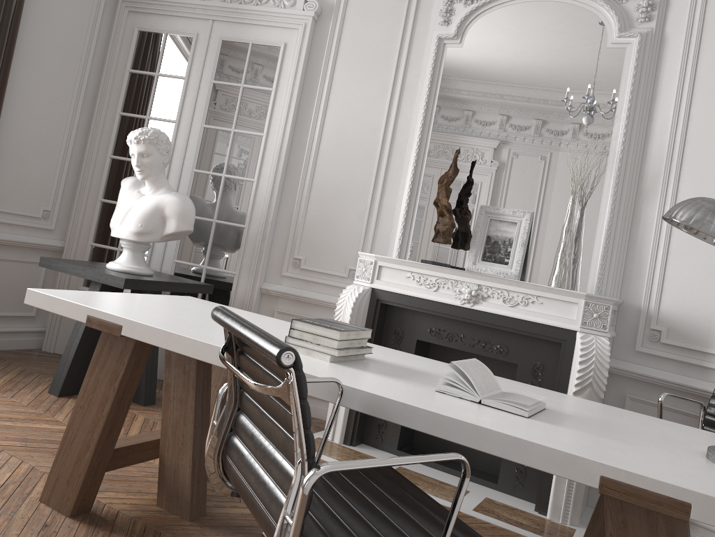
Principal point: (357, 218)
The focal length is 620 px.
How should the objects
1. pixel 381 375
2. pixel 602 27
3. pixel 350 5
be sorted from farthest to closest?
pixel 350 5 → pixel 602 27 → pixel 381 375

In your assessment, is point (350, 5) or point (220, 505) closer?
point (220, 505)

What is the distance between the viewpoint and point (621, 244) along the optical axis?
350cm

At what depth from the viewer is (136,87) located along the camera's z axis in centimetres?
465

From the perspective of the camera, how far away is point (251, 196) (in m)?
4.36

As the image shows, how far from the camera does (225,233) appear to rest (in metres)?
4.38

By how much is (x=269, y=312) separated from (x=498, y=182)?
1.80m

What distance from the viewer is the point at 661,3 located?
11.8ft

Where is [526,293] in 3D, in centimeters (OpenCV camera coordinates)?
(91, 40, 331)

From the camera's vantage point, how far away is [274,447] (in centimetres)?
125

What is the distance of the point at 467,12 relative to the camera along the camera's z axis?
4.08 metres

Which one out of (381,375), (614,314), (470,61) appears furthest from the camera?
(470,61)

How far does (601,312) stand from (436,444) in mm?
1347

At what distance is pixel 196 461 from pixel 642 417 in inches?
64.5

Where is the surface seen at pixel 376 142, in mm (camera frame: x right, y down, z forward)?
(128, -522, 4282)

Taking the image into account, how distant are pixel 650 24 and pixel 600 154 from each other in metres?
0.81

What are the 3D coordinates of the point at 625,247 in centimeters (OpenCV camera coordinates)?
(152, 17, 350)

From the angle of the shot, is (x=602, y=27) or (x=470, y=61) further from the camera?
(x=470, y=61)

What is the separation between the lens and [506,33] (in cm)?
398

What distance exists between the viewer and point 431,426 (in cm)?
156

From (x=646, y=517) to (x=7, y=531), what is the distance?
1.95 meters

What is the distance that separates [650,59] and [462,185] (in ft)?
4.27

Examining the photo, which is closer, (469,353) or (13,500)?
(13,500)
